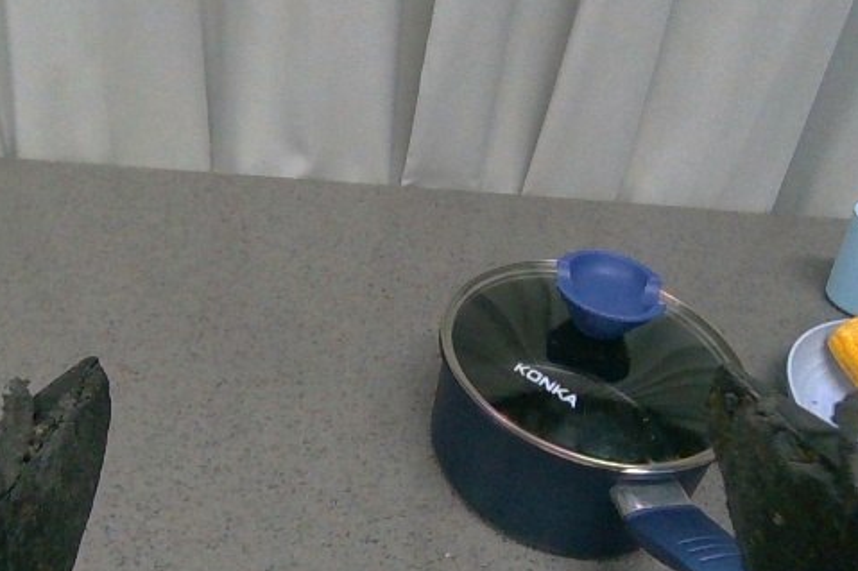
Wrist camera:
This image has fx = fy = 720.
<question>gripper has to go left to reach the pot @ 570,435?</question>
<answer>No.</answer>
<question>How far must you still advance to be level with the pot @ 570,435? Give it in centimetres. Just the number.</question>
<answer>18.1</answer>
